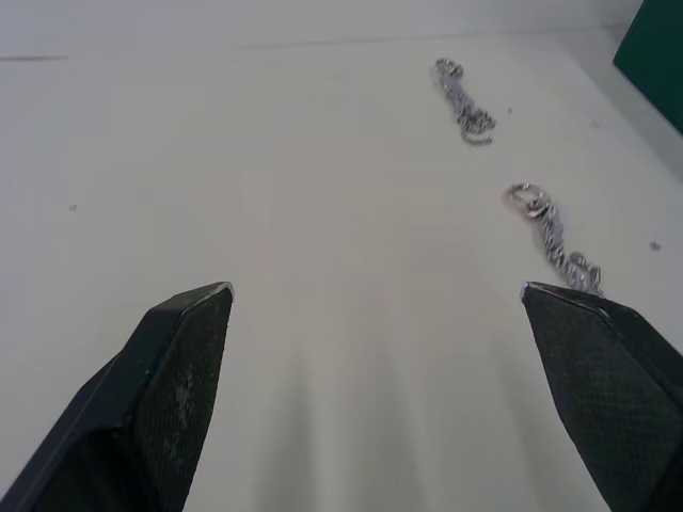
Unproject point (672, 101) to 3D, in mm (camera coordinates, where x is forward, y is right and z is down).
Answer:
(229, 183, -85)

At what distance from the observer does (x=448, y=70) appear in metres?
0.268

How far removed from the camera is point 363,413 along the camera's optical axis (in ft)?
0.465

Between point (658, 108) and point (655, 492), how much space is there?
25.4cm

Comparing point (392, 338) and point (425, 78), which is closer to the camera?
point (392, 338)

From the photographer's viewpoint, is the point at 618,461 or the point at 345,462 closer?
the point at 618,461

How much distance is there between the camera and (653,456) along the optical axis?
0.060m

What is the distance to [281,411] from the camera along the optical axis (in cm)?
14.2

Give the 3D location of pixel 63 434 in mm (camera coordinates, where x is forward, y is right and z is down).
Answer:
(55, -37, 24)

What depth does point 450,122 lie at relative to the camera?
0.783ft

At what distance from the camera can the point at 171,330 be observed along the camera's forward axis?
0.069 meters

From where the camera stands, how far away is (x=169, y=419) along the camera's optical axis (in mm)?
65

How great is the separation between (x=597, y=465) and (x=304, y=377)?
0.096 meters

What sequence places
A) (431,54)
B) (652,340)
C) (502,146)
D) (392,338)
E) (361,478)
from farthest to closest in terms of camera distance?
1. (431,54)
2. (502,146)
3. (392,338)
4. (361,478)
5. (652,340)

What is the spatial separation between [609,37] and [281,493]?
340 mm

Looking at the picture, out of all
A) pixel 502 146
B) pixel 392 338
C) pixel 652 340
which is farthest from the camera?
pixel 502 146

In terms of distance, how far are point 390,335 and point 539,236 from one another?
0.275 ft

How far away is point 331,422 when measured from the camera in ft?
0.460

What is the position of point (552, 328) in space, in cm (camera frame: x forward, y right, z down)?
(8.8, 4.4, 1.5)

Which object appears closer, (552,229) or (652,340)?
(652,340)

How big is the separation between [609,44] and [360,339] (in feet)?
0.907

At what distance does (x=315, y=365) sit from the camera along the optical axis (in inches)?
5.99
